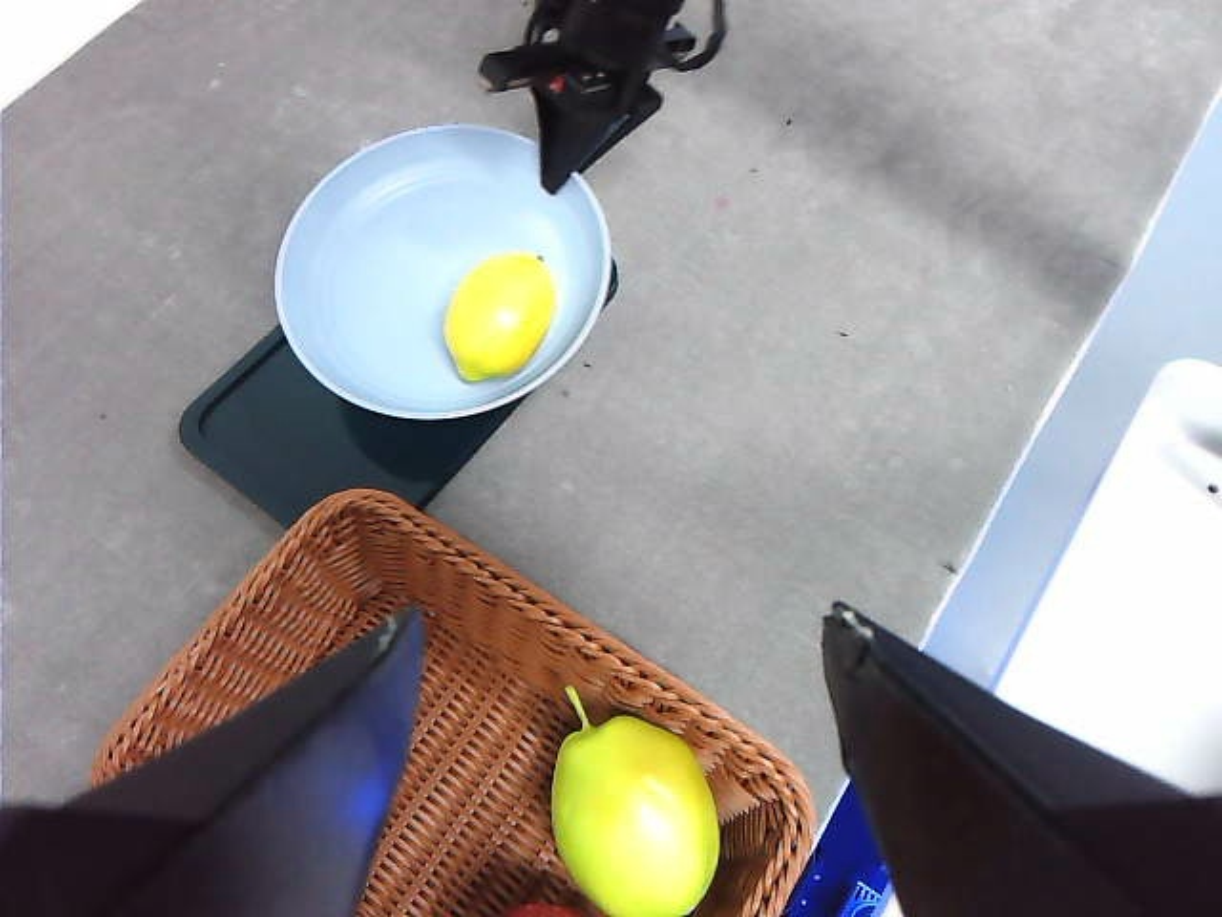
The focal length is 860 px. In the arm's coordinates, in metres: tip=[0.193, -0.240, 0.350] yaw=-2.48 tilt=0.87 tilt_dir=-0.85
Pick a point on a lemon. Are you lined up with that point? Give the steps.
Lemon: pixel (501, 316)
Spot straight below the gripper: (675, 834)
Error right in the image ~ -0.095 m
Error up in the image ~ 0.288 m
Image right, in the arm's axes = (cos(yaw), sin(yaw)) = (cos(-2.48), sin(-2.48)) = (-0.789, -0.614)
Image up, in the arm's axes = (-sin(yaw), cos(yaw)) = (0.614, -0.789)
Move = error right * image right + error up * image up = -0.095 * (-0.789, -0.614) + 0.288 * (0.614, -0.789) = (0.252, -0.169) m
New position = tip + move = (0.193, -0.240) + (0.252, -0.169) = (0.445, -0.409) m
Distance to move = sqrt(0.252**2 + (-0.169)**2) = 0.303 m
Lined up (within 0.02 m)? 0.303 >= 0.02, so no
